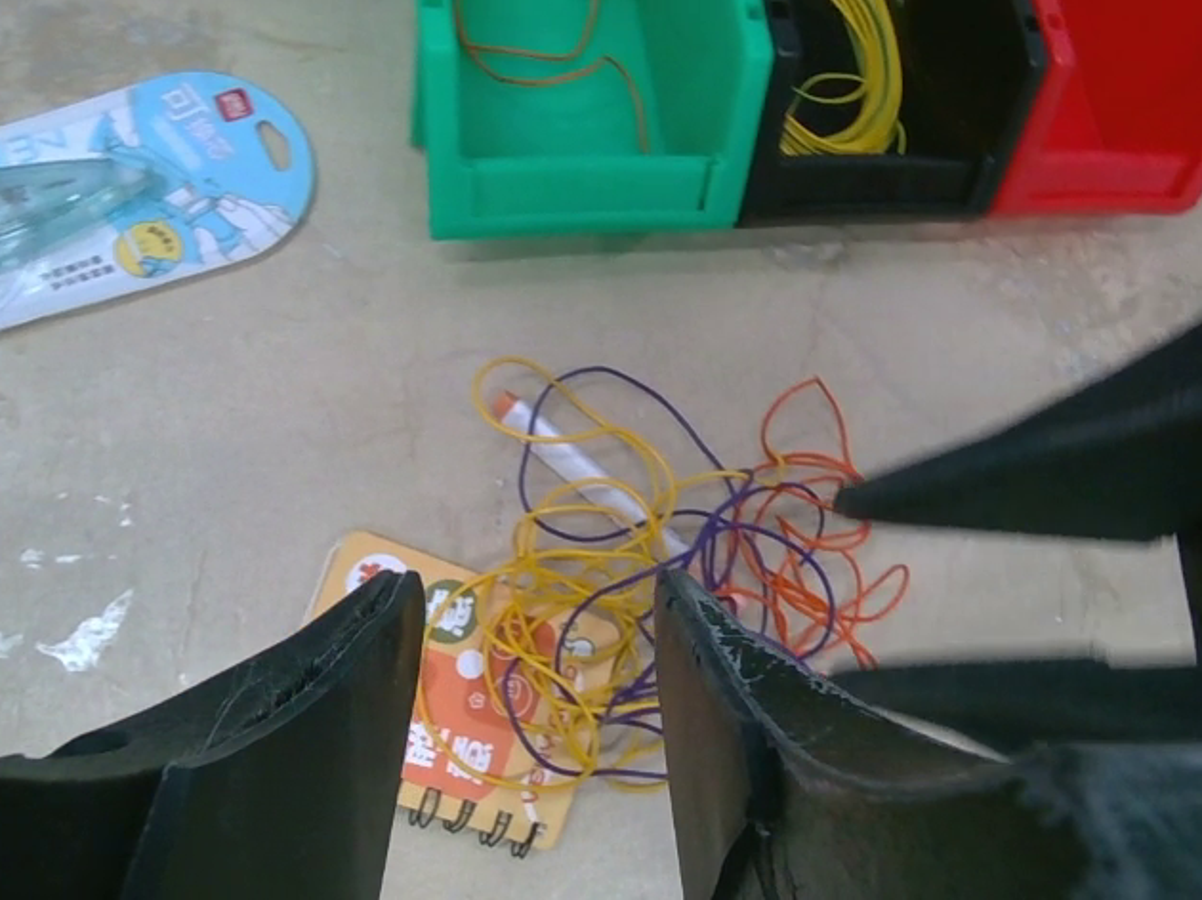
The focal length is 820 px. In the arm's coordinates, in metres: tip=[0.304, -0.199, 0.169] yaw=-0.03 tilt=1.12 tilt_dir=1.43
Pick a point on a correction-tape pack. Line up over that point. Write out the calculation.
Correction-tape pack: pixel (136, 189)
Going straight down, the gripper lands at: (457, 633)
Gap right in the image ≈ -0.122 m
Gap up in the image ≈ 0.153 m
Image right, in the arm's axes = (cos(yaw), sin(yaw)) = (cos(-0.03), sin(-0.03)) = (1.000, -0.030)
Image up, in the arm's axes = (-sin(yaw), cos(yaw)) = (0.030, 1.000)
Move = gap right · image right + gap up · image up = -0.122 · (1.000, -0.030) + 0.153 · (0.030, 1.000) = (-0.117, 0.157) m
Goal = tip + move = (0.304, -0.199) + (-0.117, 0.157) = (0.187, -0.042) m
Length of the move = √((-0.117)² + 0.157²) = 0.196 m
Already lined up (within 0.02 m)? 0.196 ≥ 0.02, so no
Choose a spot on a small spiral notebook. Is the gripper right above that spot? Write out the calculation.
Small spiral notebook: pixel (514, 815)
Going straight down, the gripper lands at: (457, 633)
Gap right in the image ≈ 0.022 m
Gap up in the image ≈ -0.059 m
Image right, in the arm's axes = (cos(yaw), sin(yaw)) = (cos(-0.03), sin(-0.03)) = (1.000, -0.030)
Image up, in the arm's axes = (-sin(yaw), cos(yaw)) = (0.030, 1.000)
Move = gap right · image right + gap up · image up = 0.022 · (1.000, -0.030) + (-0.059) · (0.030, 1.000) = (0.020, -0.060) m
Goal = tip + move = (0.304, -0.199) + (0.020, -0.060) = (0.324, -0.259) m
Length of the move = √(0.020² + (-0.060)²) = 0.063 m
Lined up (within 0.02 m)? 0.063 ≥ 0.02, so no
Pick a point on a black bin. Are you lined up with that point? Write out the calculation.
Black bin: pixel (974, 52)
Going straight down, the gripper lands at: (457, 633)
Gap right in the image ≈ 0.202 m
Gap up in the image ≈ 0.241 m
Image right, in the arm's axes = (cos(yaw), sin(yaw)) = (cos(-0.03), sin(-0.03)) = (1.000, -0.030)
Image up, in the arm's axes = (-sin(yaw), cos(yaw)) = (0.030, 1.000)
Move = gap right · image right + gap up · image up = 0.202 · (1.000, -0.030) + 0.241 · (0.030, 1.000) = (0.209, 0.235) m
Goal = tip + move = (0.304, -0.199) + (0.209, 0.235) = (0.513, 0.036) m
Length of the move = √(0.209² + 0.235²) = 0.314 m
Lined up (within 0.02 m)? 0.314 ≥ 0.02, so no
